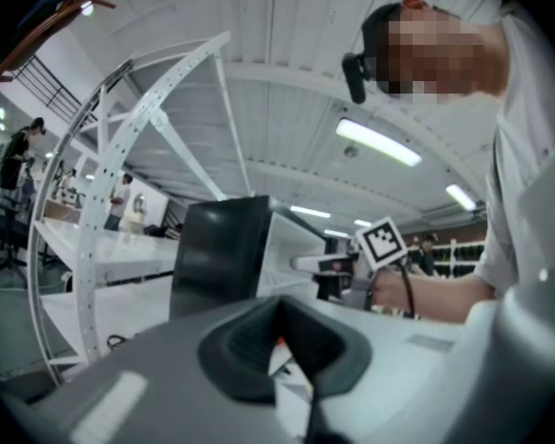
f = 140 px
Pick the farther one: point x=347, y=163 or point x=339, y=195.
Point x=339, y=195
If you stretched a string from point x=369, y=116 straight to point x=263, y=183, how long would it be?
About 3.00 m
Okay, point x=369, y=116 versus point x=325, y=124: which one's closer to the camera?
Point x=369, y=116
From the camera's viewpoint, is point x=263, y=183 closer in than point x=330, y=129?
No
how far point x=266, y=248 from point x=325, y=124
About 2.14 m
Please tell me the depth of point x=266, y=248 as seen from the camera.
About 0.24 m
